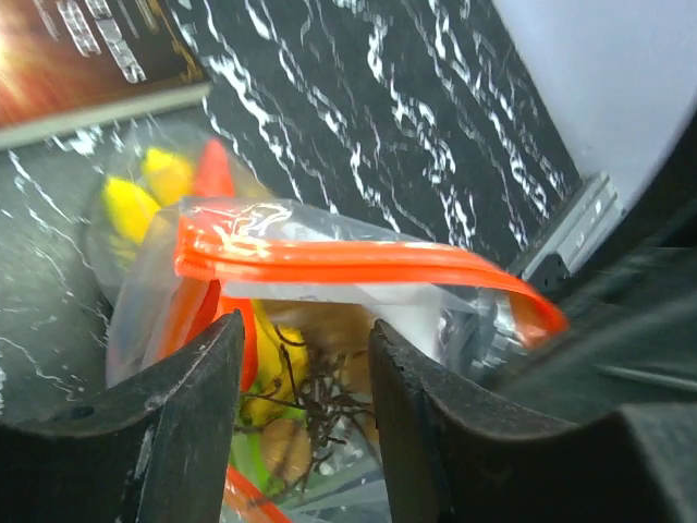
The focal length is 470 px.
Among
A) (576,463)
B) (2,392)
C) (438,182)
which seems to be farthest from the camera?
(438,182)

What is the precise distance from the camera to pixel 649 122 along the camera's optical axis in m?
0.615

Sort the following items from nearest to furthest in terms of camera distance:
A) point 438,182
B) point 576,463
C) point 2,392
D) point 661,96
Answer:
point 576,463 < point 2,392 < point 438,182 < point 661,96

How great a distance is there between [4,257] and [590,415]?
0.298m

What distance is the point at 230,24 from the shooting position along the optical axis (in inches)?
14.64

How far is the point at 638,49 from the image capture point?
574 millimetres

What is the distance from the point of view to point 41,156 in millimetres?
277

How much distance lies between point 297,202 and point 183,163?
98mm

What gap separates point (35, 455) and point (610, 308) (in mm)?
121

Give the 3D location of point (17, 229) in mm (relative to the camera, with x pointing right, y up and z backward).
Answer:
(-197, 19, -264)

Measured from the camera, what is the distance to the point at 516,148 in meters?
0.583

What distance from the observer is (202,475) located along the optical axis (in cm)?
9.5

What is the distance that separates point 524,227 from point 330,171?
27.3 cm

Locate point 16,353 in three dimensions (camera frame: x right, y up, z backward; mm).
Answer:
(-192, -53, -255)

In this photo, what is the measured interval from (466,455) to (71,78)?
32.2cm

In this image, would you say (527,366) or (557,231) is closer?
(527,366)

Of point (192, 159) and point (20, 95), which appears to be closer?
point (20, 95)

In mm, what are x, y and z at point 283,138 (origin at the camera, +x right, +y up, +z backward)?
(-54, 101, -386)

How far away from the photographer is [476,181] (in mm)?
528

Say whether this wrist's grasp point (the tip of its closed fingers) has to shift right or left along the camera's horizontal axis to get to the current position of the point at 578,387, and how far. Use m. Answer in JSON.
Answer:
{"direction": "right", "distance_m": 0.070}

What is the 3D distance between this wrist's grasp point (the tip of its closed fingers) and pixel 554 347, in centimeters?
7.1

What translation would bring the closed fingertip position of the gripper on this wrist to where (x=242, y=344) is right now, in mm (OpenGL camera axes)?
(-20, -7, 0)

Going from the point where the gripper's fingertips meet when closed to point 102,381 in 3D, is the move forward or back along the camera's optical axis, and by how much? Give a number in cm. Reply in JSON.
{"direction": "forward", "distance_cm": 13.2}

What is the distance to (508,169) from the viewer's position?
56.7 cm

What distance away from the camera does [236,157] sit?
0.359 metres

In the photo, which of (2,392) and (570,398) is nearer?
(570,398)

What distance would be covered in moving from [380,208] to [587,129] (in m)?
0.386
